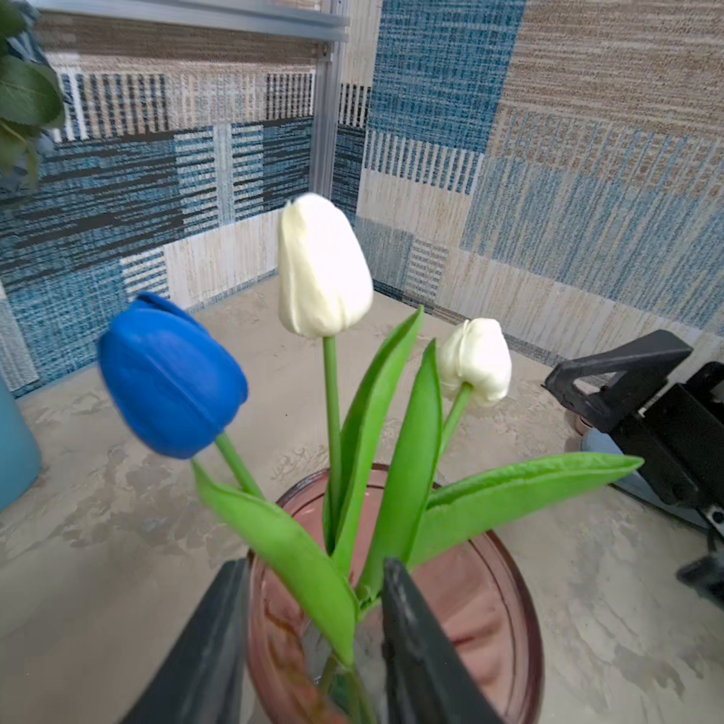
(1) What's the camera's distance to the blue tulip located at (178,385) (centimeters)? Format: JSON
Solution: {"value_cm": 11.0}
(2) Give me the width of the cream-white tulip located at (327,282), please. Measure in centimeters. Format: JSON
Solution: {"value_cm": 2.9}
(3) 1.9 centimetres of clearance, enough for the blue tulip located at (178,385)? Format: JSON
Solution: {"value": false}
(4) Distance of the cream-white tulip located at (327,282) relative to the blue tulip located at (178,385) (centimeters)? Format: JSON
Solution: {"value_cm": 5.3}
